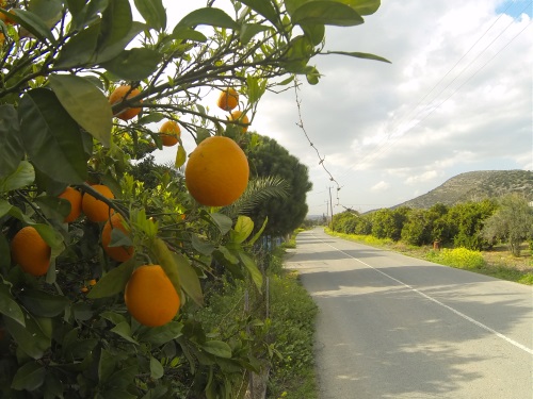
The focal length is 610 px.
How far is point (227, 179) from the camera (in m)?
0.728
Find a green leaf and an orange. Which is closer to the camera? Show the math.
Green leaf: pixel (52, 137), depth ≈ 57.7 cm
Orange: pixel (216, 171), depth ≈ 72.2 cm
Compare the depths: 57.7 < 72.2
Closer to the camera: green leaf
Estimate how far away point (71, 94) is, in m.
0.554
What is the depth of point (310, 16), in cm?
65.3
